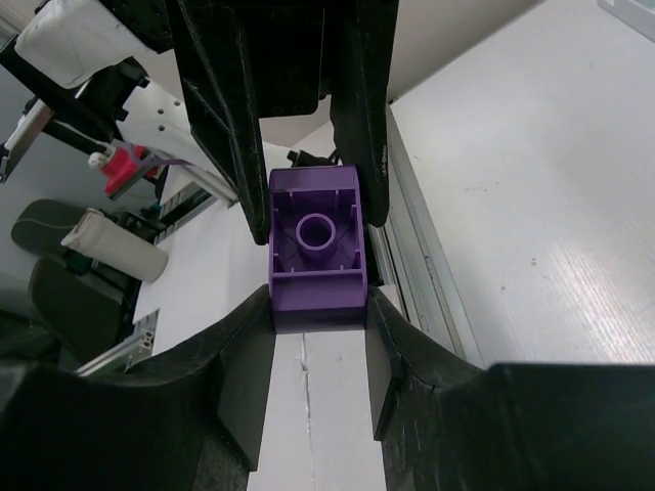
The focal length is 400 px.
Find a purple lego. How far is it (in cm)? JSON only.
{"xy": [317, 281], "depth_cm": 13.2}
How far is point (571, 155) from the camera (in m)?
0.44
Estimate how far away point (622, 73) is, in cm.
45.0
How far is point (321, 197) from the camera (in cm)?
14.5
